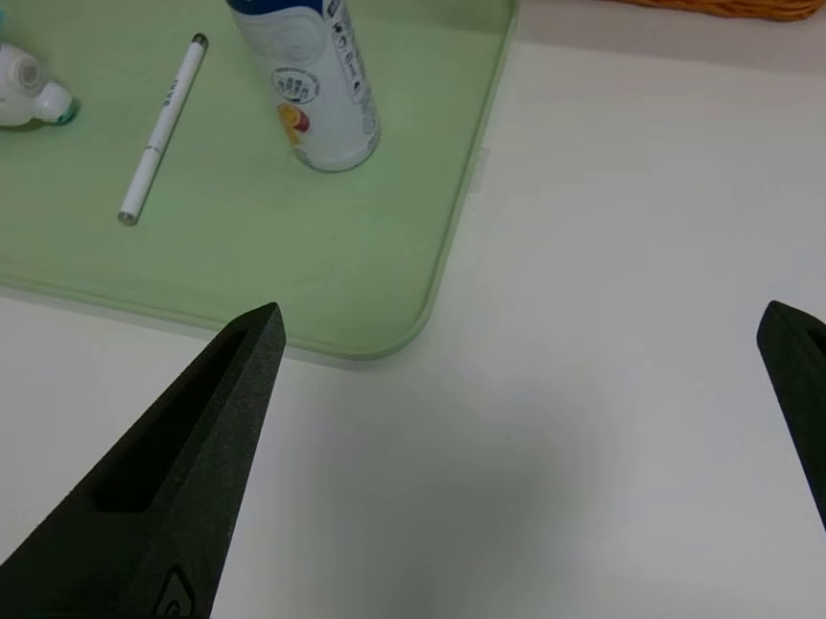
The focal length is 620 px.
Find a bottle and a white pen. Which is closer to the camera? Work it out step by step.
Bottle: pixel (300, 36), depth ≈ 26.2 cm
White pen: pixel (138, 190), depth ≈ 34.4 cm
Compare the depths: 26.2 < 34.4
Closer to the camera: bottle
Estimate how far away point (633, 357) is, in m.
0.30
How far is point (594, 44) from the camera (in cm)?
37.3
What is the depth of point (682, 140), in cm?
34.2
